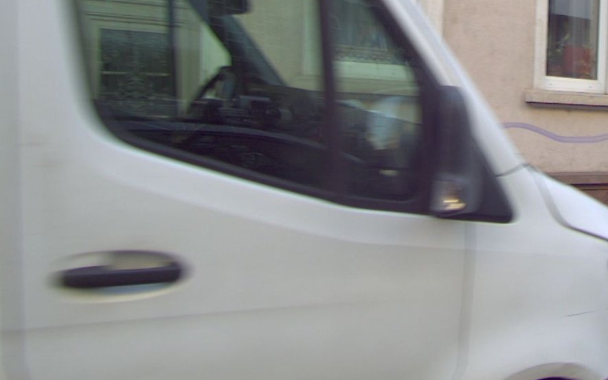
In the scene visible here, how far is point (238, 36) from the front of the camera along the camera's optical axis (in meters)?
1.54

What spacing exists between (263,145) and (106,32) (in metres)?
0.39

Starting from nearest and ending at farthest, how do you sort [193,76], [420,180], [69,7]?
1. [69,7]
2. [193,76]
3. [420,180]

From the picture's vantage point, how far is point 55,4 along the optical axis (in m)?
1.44

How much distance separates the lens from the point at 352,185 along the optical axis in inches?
72.1

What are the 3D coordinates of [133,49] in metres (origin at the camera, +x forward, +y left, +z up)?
(1.51, 0.35, 0.29)

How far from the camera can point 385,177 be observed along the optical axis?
1.73 m

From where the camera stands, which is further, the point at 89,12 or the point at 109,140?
the point at 89,12

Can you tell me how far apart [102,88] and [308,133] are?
1.44 feet

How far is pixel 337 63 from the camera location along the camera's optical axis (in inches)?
67.3

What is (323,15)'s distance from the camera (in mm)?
1556

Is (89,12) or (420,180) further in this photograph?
(420,180)

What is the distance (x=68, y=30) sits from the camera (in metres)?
1.45

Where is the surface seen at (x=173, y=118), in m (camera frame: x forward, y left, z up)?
(1.56, 0.28, 0.15)

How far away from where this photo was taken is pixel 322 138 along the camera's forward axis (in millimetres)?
1638

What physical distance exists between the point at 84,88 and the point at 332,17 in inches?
23.0

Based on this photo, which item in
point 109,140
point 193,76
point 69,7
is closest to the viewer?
point 109,140

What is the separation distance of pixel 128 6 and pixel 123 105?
20cm

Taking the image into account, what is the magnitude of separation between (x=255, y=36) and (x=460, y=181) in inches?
23.2

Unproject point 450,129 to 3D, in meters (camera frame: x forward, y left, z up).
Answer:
(1.62, -0.36, 0.14)

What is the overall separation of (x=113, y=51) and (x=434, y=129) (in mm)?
695

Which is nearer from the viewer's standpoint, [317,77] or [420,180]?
[317,77]

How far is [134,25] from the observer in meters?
1.53
